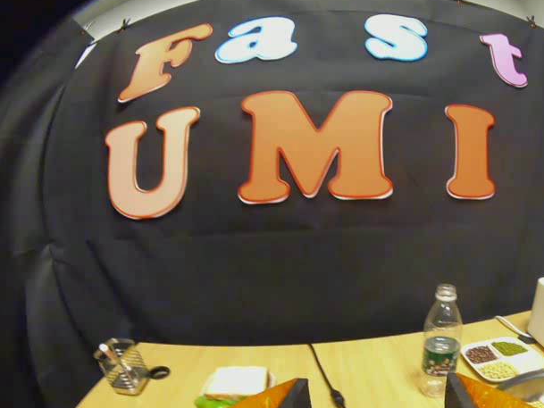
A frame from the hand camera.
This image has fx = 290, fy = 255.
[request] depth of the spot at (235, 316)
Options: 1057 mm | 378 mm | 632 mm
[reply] 632 mm
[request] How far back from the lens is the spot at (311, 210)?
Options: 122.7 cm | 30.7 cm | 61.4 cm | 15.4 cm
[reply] 61.4 cm
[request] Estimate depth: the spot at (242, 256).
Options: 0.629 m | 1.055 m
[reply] 0.629 m
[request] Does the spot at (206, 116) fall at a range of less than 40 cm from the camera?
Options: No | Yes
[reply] No
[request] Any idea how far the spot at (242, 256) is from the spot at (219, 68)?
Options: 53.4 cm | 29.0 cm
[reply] 53.4 cm
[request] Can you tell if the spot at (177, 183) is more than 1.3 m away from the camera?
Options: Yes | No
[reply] No
